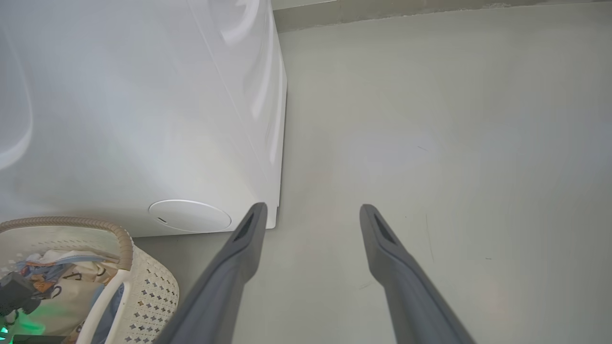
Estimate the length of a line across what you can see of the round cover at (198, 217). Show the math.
True span ≈ 10.3 cm
Endpoints: (147, 209), (230, 223)
Span in pixels = √((230 - 147)² + (223 - 209)²) = 84 px
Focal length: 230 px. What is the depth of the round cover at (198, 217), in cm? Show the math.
Distance from the camera = focal length · true span / span in pixels = 230 · 10.3 / 84 = 28.2 cm
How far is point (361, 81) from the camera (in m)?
0.548
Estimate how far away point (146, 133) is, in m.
0.181
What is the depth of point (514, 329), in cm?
23.6
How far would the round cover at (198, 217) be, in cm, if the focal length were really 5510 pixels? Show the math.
Distance from the camera = focal length · true span / span in pixels = 5510 · 10.3 / 84 = 675.6 cm
